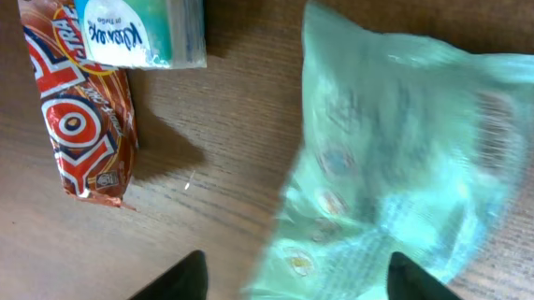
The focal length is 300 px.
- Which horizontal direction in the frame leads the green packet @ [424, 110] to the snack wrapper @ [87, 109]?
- Left.
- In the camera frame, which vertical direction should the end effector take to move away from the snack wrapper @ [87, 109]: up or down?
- Down.
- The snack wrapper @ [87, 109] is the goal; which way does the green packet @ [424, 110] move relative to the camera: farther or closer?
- Farther.
